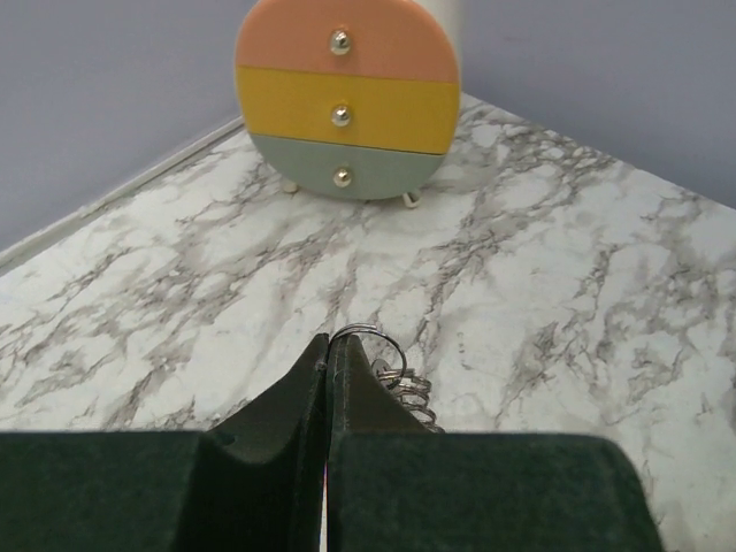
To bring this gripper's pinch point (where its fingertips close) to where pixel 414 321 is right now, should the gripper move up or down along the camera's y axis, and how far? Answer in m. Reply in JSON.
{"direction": "down", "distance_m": 0.026}

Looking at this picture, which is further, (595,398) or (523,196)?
(523,196)

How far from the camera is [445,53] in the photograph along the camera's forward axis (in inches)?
17.63

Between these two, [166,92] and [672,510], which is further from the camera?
[166,92]

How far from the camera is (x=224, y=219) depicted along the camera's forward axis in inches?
23.62

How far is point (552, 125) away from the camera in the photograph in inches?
29.98

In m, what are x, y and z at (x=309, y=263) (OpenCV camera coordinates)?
(-0.065, -0.013, 0.556)

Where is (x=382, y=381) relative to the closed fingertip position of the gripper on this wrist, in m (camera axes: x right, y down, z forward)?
(0.024, 0.078, 0.318)

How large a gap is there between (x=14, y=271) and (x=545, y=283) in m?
0.589

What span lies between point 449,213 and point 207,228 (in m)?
0.290

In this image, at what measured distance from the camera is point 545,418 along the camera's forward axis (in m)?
0.445

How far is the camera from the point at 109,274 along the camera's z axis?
54.5 centimetres

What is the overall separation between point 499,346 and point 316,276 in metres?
0.205

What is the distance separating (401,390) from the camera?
18.16 inches

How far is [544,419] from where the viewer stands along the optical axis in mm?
444

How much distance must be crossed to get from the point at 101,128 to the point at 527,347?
0.549m

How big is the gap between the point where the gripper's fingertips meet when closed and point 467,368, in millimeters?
350

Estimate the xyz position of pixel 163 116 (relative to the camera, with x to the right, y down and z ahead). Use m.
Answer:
(-0.270, -0.211, 0.653)

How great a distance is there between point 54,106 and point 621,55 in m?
0.684

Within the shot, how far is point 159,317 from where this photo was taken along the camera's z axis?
0.509m

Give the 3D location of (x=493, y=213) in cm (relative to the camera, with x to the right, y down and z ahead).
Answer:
(15.2, -7.6, 60.7)

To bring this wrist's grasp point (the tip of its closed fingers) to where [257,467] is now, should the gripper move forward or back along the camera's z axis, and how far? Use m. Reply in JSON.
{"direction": "back", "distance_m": 0.107}

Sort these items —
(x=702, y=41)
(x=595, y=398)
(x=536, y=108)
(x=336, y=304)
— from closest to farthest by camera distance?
(x=595, y=398) → (x=336, y=304) → (x=702, y=41) → (x=536, y=108)

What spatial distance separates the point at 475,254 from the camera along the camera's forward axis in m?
0.566

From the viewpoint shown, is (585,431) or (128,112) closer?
(585,431)

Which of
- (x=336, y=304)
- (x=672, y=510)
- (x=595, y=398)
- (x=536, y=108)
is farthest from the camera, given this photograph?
(x=536, y=108)

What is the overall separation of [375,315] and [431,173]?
169 mm
